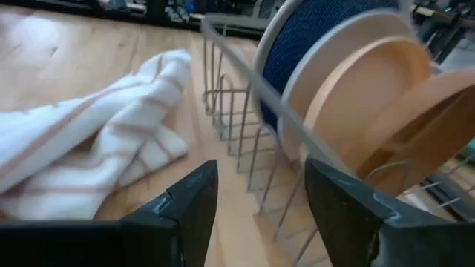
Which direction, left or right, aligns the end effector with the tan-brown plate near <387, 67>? Right.
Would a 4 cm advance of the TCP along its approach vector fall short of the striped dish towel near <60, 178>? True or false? True.
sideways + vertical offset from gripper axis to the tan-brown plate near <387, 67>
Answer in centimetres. Right by 13.7 cm, up by 3.4 cm.
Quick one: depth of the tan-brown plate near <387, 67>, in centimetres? Roughly 23.5 cm.
